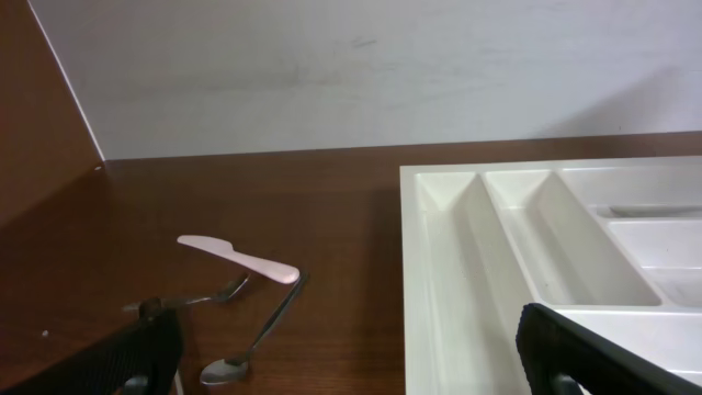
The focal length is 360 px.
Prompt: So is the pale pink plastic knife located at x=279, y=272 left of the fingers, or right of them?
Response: Left

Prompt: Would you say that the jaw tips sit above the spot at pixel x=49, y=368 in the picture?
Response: Yes

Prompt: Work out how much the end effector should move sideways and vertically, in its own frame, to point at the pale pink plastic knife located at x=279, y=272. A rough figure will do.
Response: 3 in left / 6 in down

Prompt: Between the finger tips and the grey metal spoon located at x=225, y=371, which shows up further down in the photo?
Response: The grey metal spoon located at x=225, y=371

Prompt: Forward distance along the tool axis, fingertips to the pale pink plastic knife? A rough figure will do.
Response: About 9 in

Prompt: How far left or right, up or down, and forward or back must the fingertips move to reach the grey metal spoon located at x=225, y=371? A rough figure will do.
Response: 4 in left / 6 in down / 4 in forward

